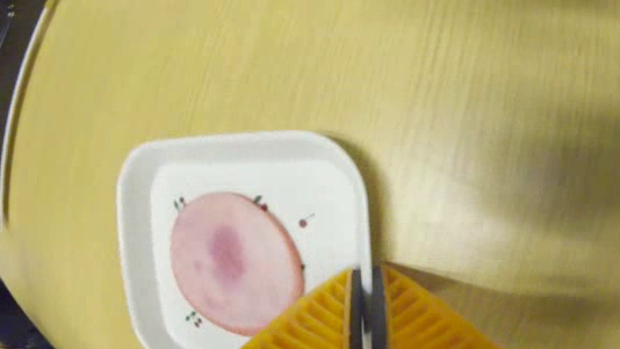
Input: What's farther from the viewpoint: the worktop at (492, 86) or the spot at (292, 325)? Tell me briefly.
Output: The worktop at (492, 86) is deeper.
Input: I want to know how far the spot at (153, 164) is from the camera. [centimeters] Tell me briefly.
Output: Estimated at 20 centimeters.
Input: Camera distance of the spot at (151, 189)? [centimeters] Tell me briefly.
Output: 21 centimeters.
Input: Do you think the spot at (131, 36) or the spot at (202, 344) is closer to the camera? Tell me briefly.
Output: The spot at (202, 344) is closest.
